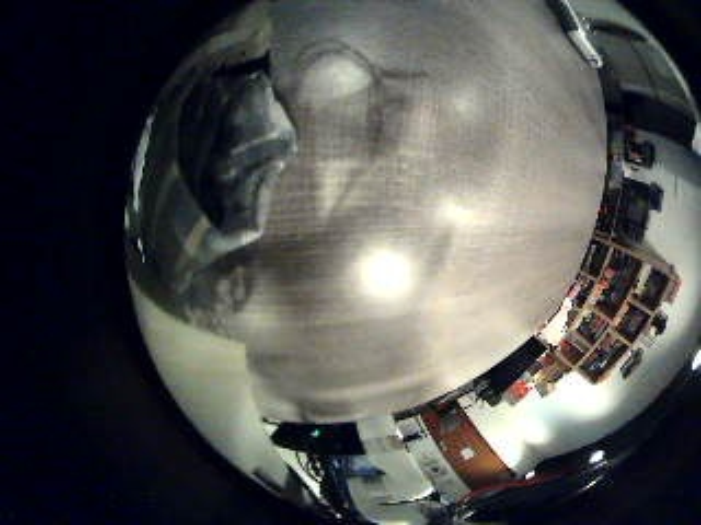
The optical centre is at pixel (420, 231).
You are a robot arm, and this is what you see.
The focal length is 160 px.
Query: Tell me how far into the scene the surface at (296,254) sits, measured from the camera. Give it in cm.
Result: 7.1 cm
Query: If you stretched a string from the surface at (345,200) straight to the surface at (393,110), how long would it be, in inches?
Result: 2.0 in
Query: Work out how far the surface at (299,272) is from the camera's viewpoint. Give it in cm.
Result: 7.4 cm
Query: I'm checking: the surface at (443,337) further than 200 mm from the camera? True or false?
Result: false
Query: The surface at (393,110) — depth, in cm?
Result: 6.8 cm
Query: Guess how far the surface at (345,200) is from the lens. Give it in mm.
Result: 74 mm
